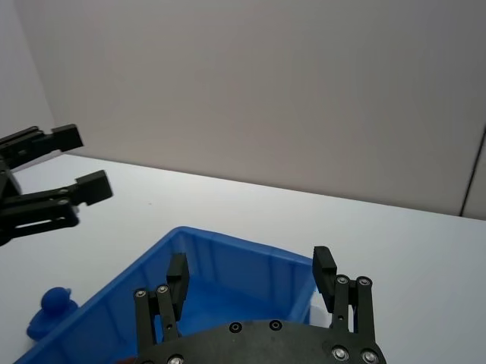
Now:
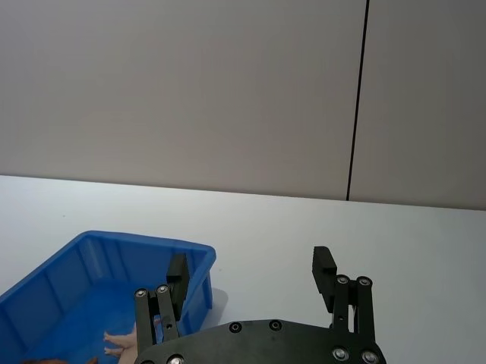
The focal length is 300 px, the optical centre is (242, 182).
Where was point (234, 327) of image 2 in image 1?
on the gripper
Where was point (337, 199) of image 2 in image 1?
[447, 213]
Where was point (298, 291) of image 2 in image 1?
[411, 323]
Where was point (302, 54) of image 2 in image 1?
[427, 40]
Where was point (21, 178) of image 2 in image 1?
[111, 163]
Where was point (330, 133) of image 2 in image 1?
[450, 135]
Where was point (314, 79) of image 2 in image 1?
[438, 70]
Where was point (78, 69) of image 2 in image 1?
[172, 59]
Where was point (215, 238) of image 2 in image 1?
[305, 245]
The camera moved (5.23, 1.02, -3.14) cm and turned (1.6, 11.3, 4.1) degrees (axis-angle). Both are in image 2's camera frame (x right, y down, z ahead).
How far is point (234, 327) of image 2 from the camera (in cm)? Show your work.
Match in image 1: it moves with the camera, so can't triangulate
Depth ≈ 11.3 cm
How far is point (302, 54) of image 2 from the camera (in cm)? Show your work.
Match in image 1: (427, 40)
Lens distortion: small
Without the rotation = (427, 40) rotated by (-1.6, -11.3, -4.1) degrees = (343, 53)
Shift in x = 343 − 302 = 41 px
Pixels from centre = 343 − 242 = 101 px
Depth = (focal length × move right − pixels from centre × move ahead) / shift = (300 × 5.23 − 101 × (-3.14)) / 41 = (1569 − (-317.14)) / 41 = 1886.14 / 41 = 46.0 cm
